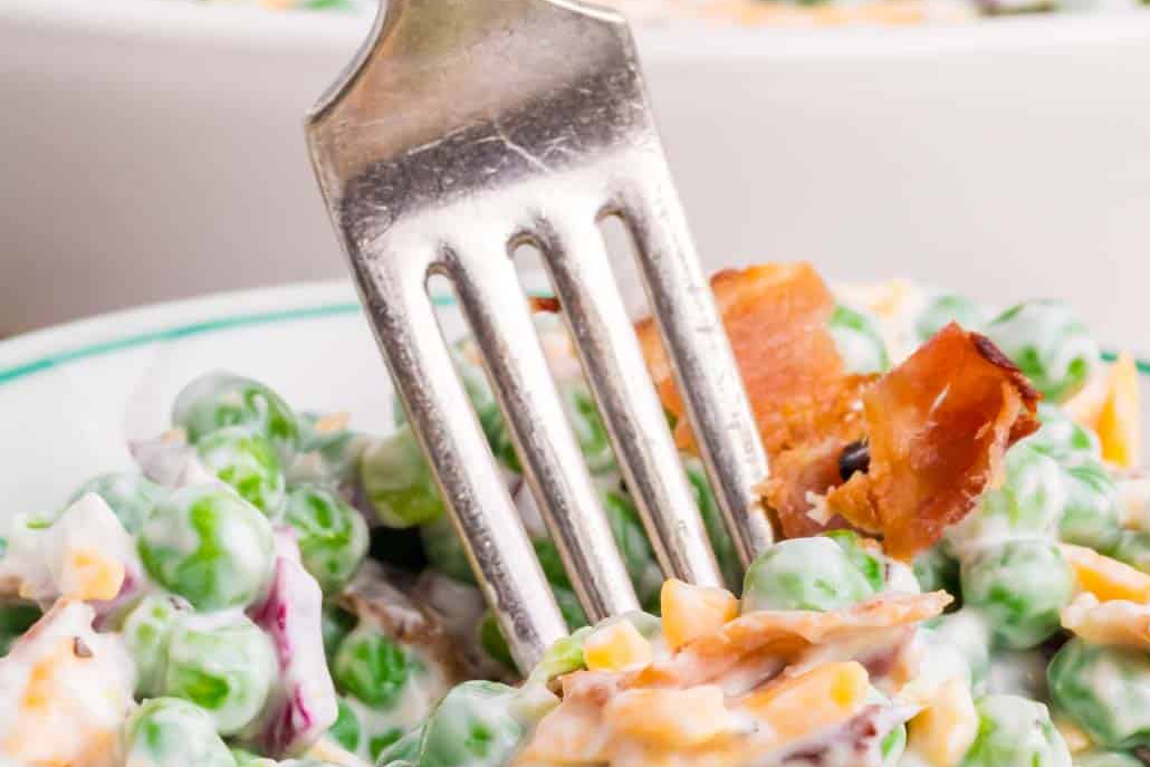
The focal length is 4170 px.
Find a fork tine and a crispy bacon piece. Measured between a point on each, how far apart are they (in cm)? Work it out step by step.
Fork tine: pixel (459, 460), depth ≈ 29.7 cm
Crispy bacon piece: pixel (935, 440), depth ≈ 29.3 cm
Offset across the image ≈ 3.4 cm
Depth offset = 29.7 − 29.3 = 0.4 cm
Straight-line distance = √(offset across the image² + depth offset²) = √(3.4² + 0.4²) = 3.4 cm
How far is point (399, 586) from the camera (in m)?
0.311
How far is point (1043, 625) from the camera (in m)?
0.288
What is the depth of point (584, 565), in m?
0.297
